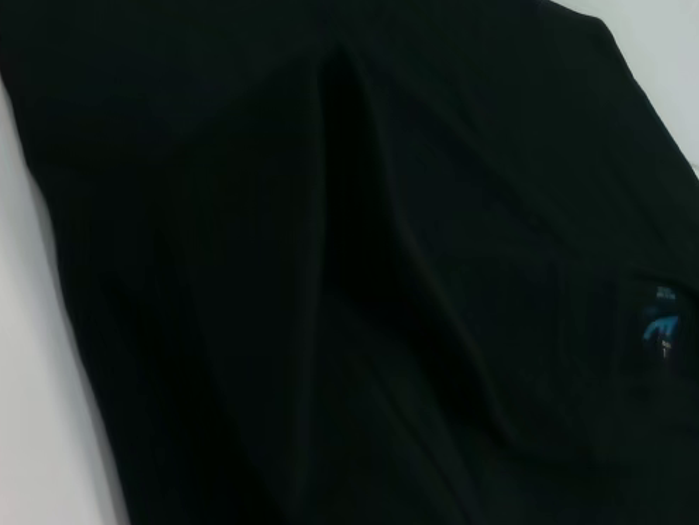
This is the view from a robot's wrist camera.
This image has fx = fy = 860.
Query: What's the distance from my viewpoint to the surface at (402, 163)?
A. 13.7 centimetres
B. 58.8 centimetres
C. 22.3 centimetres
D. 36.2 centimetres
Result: D
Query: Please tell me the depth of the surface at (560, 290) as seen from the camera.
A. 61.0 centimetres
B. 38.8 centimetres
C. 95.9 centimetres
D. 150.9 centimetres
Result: B
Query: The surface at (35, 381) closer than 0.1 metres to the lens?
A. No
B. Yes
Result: A
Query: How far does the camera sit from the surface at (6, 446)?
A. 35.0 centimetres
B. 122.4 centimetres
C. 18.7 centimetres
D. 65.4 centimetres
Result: C
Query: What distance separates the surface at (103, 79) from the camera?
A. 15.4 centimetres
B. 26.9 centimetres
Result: B
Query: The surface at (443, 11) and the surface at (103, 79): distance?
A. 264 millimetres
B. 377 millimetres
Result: A
